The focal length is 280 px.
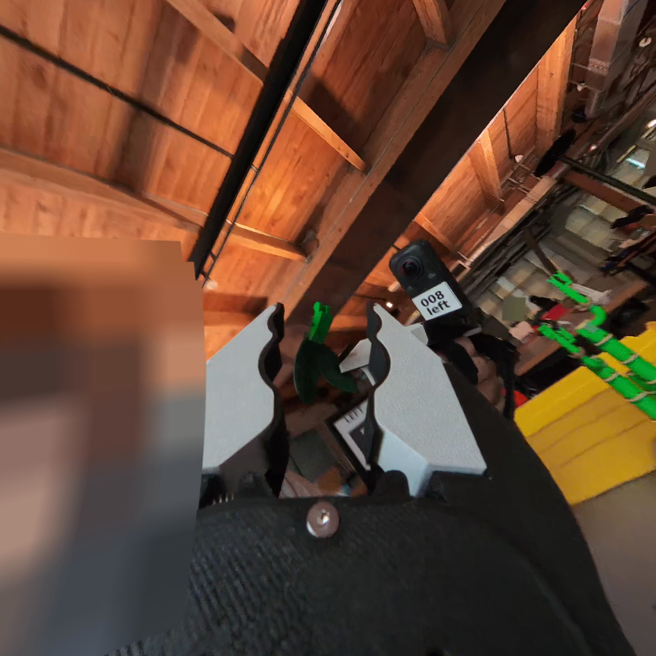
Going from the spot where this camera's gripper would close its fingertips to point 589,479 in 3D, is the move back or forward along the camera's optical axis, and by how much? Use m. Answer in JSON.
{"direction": "forward", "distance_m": 0.224}

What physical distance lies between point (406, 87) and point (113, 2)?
8.252 ft

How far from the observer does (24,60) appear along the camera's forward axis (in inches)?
57.80

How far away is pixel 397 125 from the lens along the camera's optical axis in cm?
293.5

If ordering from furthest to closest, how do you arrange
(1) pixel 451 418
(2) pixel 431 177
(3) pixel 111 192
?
(2) pixel 431 177 > (3) pixel 111 192 > (1) pixel 451 418

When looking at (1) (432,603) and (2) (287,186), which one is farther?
(2) (287,186)

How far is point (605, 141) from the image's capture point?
15.740 ft

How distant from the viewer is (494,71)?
7.867 feet

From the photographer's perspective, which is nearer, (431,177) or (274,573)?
(274,573)

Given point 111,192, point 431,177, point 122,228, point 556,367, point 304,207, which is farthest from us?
point 304,207

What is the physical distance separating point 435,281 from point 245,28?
2650 millimetres

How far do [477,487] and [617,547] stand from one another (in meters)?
0.405

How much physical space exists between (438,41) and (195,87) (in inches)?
90.85

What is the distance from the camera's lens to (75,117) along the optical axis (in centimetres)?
172.4

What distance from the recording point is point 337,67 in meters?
2.398

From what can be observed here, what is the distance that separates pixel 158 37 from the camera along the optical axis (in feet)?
5.514

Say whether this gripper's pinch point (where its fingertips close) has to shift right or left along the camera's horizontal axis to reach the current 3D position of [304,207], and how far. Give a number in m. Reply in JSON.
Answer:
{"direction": "left", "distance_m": 0.285}

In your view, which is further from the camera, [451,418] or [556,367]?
[556,367]

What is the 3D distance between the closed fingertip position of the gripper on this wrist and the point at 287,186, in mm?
3248

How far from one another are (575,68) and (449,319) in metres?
6.226

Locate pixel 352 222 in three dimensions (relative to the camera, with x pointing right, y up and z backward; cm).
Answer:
(29.7, 126.6, -330.5)

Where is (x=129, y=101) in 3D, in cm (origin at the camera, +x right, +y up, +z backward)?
(-128.8, 147.2, -178.7)

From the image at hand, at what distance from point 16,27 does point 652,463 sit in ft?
9.173

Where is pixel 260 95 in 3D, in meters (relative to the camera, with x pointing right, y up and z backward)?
(-0.472, 1.619, -1.916)

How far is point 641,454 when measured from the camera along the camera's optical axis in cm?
34.8

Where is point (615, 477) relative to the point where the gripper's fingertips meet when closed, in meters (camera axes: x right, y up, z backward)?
(0.381, -0.210, -0.210)

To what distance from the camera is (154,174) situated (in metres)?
2.180
